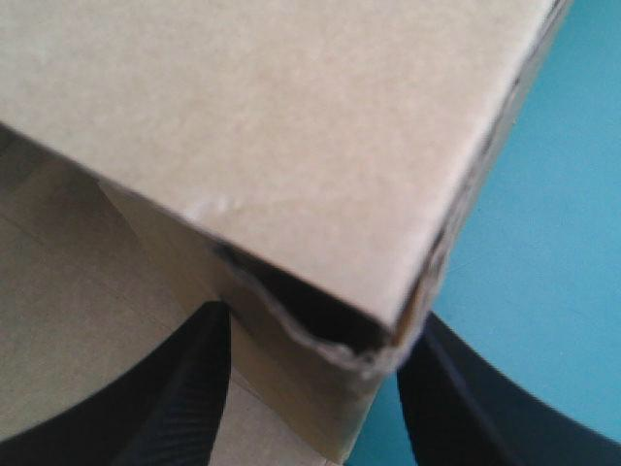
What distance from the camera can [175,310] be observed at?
0.26 meters

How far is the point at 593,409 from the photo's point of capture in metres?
0.22

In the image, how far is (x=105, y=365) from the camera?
256 mm

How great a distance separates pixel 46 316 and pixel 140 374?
0.729 ft

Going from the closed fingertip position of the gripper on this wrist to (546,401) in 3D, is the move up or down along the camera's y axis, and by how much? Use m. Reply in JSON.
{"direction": "down", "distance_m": 0.057}

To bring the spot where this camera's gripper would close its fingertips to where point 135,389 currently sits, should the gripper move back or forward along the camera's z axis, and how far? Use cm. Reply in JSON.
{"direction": "back", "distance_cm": 4.3}

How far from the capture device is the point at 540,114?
277mm

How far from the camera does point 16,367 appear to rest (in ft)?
0.86

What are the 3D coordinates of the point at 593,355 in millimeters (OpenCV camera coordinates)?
(135, 69, 230)

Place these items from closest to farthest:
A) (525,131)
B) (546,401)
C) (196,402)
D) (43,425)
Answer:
(43,425) → (196,402) → (546,401) → (525,131)

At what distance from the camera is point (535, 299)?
243 mm

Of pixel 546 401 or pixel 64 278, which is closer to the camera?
pixel 546 401

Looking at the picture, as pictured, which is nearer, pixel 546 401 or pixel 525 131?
pixel 546 401

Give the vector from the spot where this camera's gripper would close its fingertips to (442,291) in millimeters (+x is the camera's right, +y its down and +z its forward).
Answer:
(68, 10, 128)

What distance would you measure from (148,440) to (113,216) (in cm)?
24.3

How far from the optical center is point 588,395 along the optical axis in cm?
22.5

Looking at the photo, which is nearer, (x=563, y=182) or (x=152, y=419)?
(x=152, y=419)

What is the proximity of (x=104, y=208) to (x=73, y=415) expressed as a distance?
0.24 m

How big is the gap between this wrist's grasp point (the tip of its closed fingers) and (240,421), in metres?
0.14

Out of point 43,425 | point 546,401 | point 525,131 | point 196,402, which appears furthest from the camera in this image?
point 525,131

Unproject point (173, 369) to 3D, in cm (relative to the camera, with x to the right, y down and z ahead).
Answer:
(-2.4, 2.8, 8.6)

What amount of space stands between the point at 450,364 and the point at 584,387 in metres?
0.18

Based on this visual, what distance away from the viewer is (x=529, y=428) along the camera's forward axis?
0.229ft

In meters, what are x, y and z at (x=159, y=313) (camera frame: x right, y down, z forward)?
(-0.082, 0.056, 0.262)

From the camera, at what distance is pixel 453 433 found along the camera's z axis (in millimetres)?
83

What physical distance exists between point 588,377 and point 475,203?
0.10 meters

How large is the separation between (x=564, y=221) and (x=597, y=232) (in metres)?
0.02
